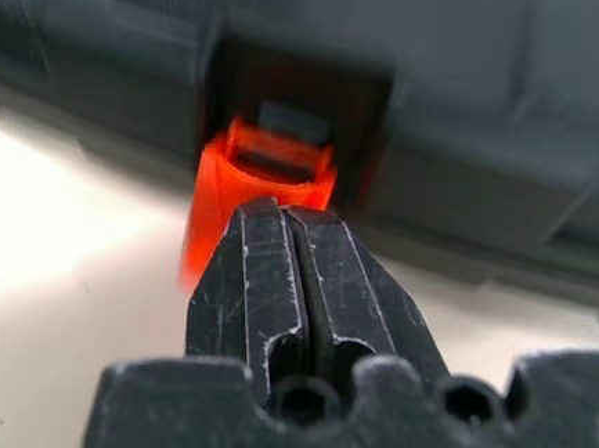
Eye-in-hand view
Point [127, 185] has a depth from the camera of 15.6 centimetres.
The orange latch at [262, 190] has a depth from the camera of 10.7 centimetres.
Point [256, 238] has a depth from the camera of 7.8 centimetres.
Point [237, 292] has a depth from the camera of 6.8 centimetres.
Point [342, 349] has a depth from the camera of 6.3 centimetres.
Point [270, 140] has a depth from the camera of 10.6 centimetres.
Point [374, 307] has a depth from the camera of 6.7 centimetres.
